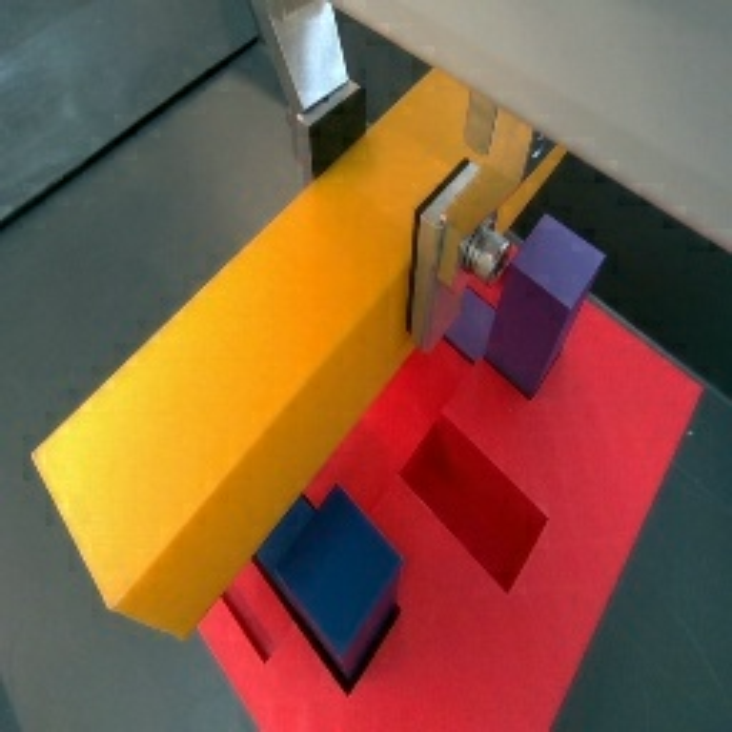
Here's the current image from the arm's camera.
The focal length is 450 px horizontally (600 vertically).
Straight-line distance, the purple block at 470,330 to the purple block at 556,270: 0.07 m.
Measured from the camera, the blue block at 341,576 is 0.14 m away.
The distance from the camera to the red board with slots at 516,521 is 0.23 m.
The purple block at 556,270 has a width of 0.03 m.
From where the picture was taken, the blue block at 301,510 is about 0.22 m away.
